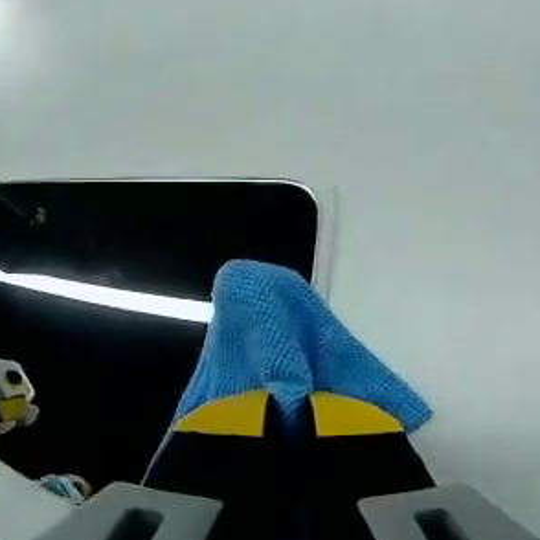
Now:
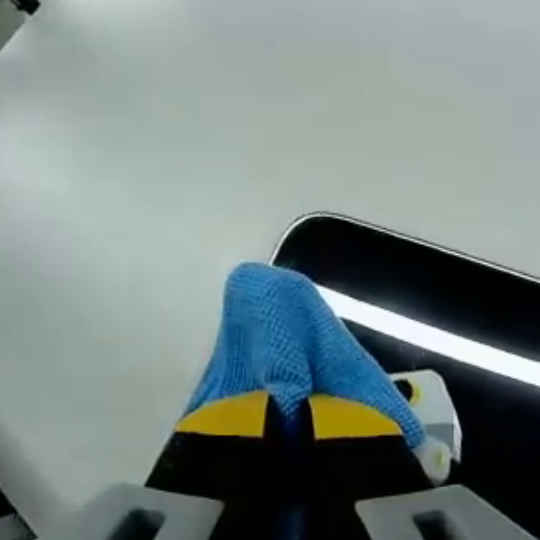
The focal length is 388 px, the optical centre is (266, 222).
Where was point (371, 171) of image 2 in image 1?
[22, 148]
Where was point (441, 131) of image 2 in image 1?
[62, 109]
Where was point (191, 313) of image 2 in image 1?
out of view
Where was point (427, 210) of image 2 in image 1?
[42, 159]
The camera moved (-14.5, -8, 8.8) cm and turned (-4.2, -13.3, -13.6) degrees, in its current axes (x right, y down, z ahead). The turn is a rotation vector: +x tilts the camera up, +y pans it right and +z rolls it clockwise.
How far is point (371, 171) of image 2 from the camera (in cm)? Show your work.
Match in image 1: (22, 148)
Lens distortion: too large to triangulate
Depth by eye ≈ 17.0 cm
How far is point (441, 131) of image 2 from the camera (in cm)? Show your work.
Match in image 1: (62, 109)
Lens distortion: too large to triangulate
Depth by eye ≈ 16.7 cm
